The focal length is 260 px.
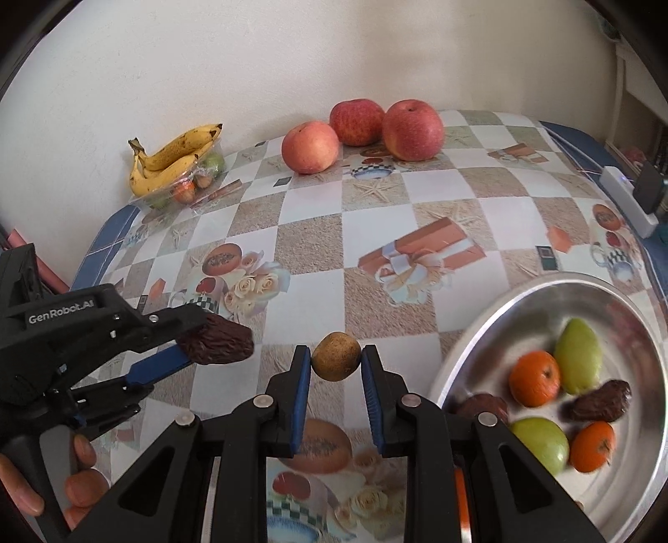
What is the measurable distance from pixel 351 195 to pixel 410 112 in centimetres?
12.1

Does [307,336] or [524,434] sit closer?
[524,434]

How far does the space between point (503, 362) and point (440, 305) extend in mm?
63

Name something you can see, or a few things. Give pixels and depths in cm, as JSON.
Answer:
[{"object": "shallow round stainless-steel bowl", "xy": [472, 351], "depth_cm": 12.6}, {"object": "small round yellow-brown fruit", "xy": [335, 362], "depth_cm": 10.7}, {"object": "bench", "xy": [309, 250], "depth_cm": 22.7}, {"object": "date", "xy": [219, 345], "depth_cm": 14.5}]

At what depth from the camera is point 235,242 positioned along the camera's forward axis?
10.24 inches

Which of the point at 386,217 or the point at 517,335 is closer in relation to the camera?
the point at 517,335

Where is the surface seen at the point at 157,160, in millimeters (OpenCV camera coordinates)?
(-306, -221, 328)

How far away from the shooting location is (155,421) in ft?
0.567

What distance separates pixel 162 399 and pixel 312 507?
165 millimetres

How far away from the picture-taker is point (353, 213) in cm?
23.3

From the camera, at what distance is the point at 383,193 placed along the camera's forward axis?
240mm

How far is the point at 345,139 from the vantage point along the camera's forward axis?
305mm

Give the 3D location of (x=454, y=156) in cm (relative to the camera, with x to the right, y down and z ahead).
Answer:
(15.0, -16.2, 26.1)

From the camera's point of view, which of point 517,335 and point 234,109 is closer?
point 517,335

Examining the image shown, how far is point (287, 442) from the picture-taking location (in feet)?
0.191

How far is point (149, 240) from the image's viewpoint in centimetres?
33.3

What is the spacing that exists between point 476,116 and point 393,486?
47.0 cm

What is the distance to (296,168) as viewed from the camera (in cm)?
28.5
